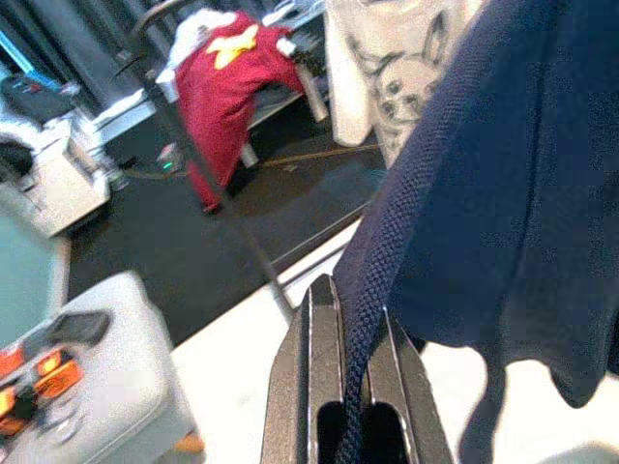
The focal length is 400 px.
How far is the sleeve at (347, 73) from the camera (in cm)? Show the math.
Real size: about 7.1 cm
Endpoints: (328, 75), (359, 72)
Apparent size = sqrt((359 - 328)^2 + (75 - 72)^2) = 31 px
Distance = focal length * real size / apparent size = 400 * 7.1 / 31 = 91.6 cm
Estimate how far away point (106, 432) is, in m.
0.780
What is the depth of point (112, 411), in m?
0.801
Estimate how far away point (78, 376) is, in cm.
86.6
